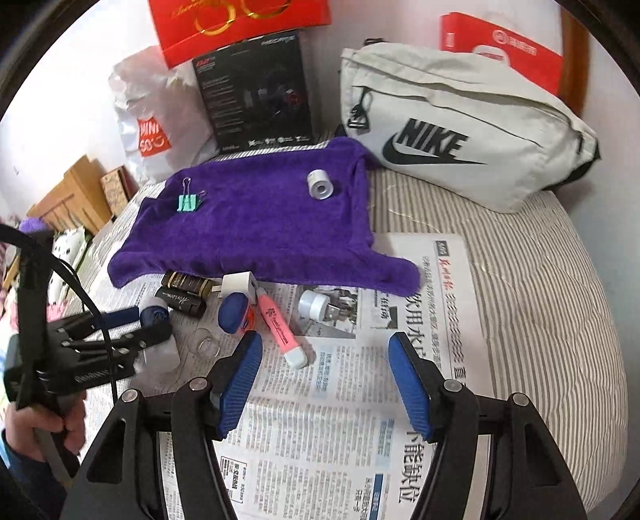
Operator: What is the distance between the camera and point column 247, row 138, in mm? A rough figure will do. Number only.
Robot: 446
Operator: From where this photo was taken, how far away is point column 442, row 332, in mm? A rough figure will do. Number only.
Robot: 188
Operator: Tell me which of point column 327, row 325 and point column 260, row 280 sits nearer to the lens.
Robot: point column 327, row 325
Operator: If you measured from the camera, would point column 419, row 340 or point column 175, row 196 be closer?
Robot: point column 419, row 340
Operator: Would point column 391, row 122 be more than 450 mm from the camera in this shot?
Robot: No
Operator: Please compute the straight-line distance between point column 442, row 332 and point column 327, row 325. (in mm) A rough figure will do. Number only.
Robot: 102
